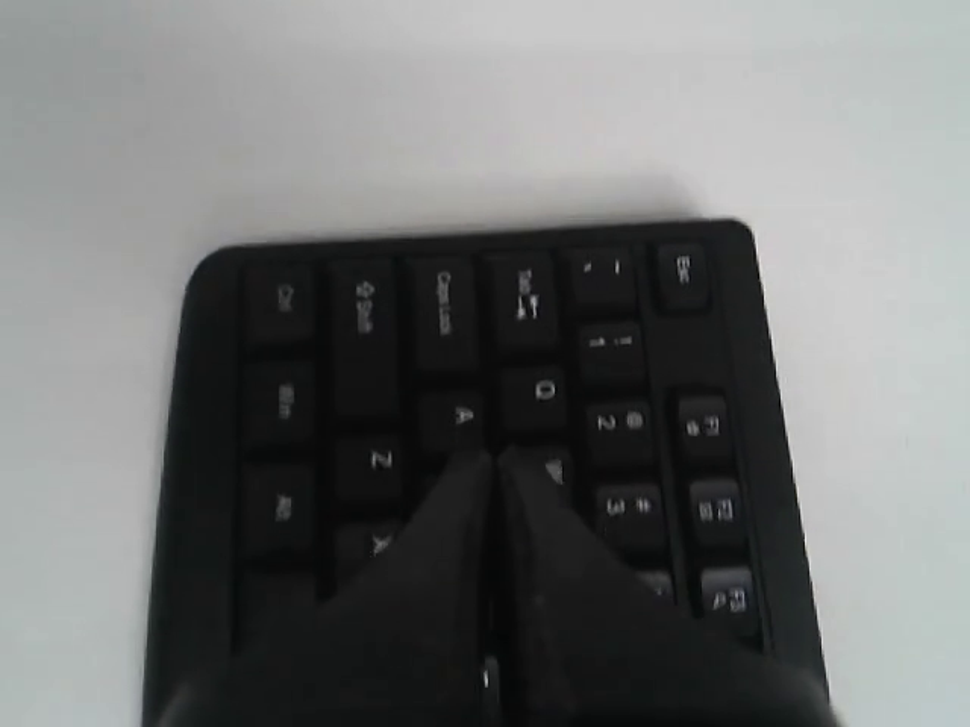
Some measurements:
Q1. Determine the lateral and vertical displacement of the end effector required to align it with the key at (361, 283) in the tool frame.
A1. 0.030 metres to the left, then 0.023 metres up

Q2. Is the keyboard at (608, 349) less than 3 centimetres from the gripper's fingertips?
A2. No

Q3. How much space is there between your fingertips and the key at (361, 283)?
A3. 0.078 metres

